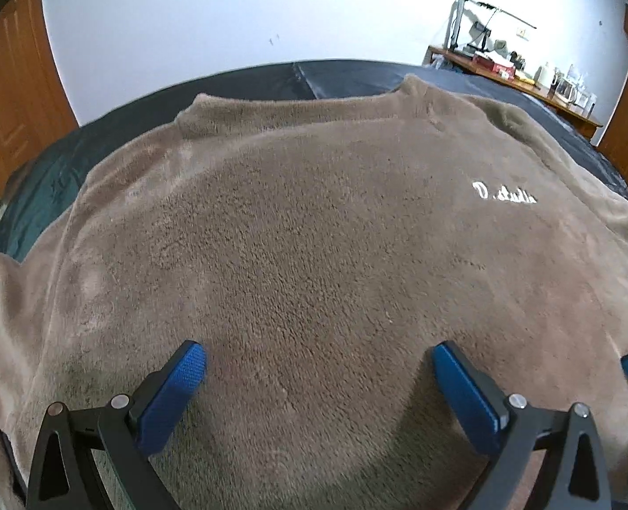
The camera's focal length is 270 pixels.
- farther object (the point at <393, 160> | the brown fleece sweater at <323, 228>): point at <393, 160>
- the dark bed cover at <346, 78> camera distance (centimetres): 31.6
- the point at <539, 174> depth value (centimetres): 17.4
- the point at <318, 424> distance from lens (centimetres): 8.4
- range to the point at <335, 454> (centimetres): 7.9
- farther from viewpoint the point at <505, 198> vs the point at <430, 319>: point at <505, 198>
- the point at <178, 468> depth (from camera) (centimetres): 7.2
